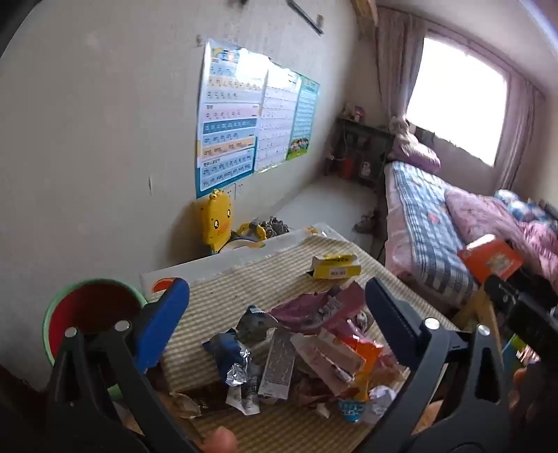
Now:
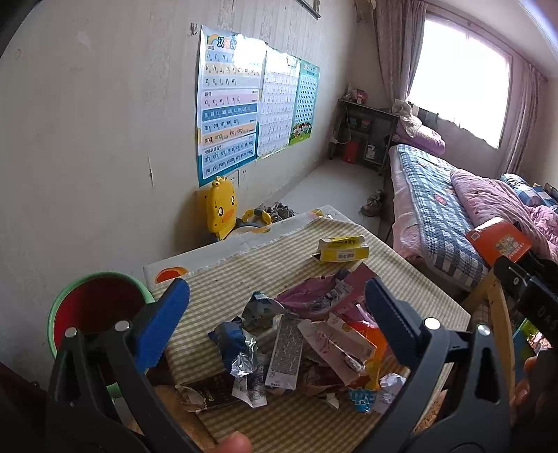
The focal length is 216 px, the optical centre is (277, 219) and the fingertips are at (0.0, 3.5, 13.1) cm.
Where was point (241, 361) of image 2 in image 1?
[235, 371]
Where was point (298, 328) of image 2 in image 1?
[291, 341]
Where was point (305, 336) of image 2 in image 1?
[297, 349]
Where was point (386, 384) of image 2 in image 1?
[375, 396]
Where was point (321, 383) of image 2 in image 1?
[312, 393]
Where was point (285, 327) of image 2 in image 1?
[278, 340]
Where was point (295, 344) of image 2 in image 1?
[288, 356]
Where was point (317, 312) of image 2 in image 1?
[309, 326]
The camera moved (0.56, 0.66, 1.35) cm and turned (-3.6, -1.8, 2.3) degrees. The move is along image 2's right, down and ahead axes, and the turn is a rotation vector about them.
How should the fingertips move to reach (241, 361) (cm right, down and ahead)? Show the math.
Match in image 1: (235, 371)
Lens distortion: too large to triangulate
Estimated depth ≈ 20.6 cm
Right of the camera ≈ -4.2 cm
Down from the camera ≈ 16.5 cm
Offset = (right, down, depth) - fingertips = (-4.2, 16.5, 20.6) - (0.0, 3.5, 13.1) = (-4.2, 13.0, 7.5) cm
Between the fingers? no
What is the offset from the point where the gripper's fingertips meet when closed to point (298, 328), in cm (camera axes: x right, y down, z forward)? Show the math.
Match in image 1: (291, 341)
Lens distortion: too large to triangulate
Estimated depth ≈ 26.5 cm
Right of the camera ≈ 2.8 cm
Down from the camera ≈ 15.0 cm
Offset = (right, down, depth) - fingertips = (2.8, 15.0, 26.5) - (0.0, 3.5, 13.1) = (2.8, 11.5, 13.4) cm
Between the fingers? no
